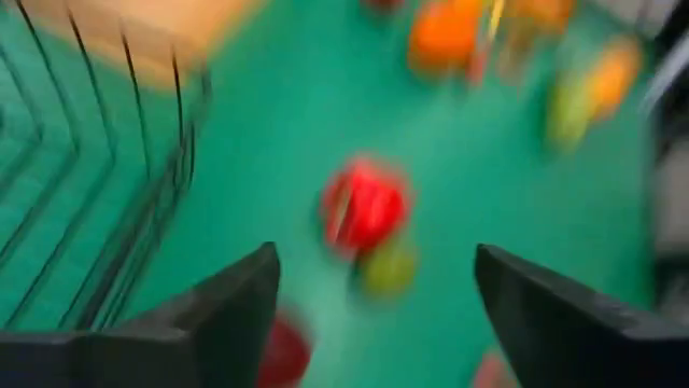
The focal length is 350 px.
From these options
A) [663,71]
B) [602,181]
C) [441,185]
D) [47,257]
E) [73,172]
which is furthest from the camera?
[663,71]

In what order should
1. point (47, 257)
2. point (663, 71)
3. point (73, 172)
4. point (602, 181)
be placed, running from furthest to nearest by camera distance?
point (663, 71) → point (602, 181) → point (73, 172) → point (47, 257)

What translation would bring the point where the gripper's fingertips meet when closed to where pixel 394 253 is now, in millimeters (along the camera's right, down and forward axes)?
(30, 29, 185)

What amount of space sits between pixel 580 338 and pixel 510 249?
0.302 m

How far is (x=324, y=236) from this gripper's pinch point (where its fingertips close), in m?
0.192

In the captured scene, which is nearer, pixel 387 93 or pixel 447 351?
pixel 447 351

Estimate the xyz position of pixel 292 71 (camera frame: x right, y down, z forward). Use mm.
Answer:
(-54, -123, 342)

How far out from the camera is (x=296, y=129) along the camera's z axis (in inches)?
12.74

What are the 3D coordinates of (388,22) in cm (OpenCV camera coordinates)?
(4.6, -19.9, 39.4)

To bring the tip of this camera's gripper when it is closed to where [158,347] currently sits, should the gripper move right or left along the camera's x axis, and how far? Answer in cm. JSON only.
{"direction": "left", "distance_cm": 3.7}

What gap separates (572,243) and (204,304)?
0.397 m

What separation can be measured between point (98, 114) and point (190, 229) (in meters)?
0.122

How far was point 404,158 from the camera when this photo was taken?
13.50 inches

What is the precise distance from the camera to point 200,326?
61 mm

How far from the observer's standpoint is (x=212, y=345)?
0.065 metres

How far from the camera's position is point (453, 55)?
38.1 centimetres

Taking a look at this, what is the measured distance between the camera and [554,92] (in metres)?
0.428

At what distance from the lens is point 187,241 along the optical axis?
270 millimetres

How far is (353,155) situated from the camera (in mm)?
330

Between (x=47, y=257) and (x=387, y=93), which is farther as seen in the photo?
(x=387, y=93)

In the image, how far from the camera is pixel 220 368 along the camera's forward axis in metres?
0.068

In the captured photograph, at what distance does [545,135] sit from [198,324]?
0.436 meters

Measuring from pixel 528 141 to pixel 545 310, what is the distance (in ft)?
1.202

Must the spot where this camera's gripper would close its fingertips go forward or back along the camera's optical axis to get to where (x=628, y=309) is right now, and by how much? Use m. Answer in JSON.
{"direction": "back", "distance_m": 0.044}

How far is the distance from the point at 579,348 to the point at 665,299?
42.5cm

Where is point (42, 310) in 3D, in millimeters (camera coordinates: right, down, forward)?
(-206, 77, 233)
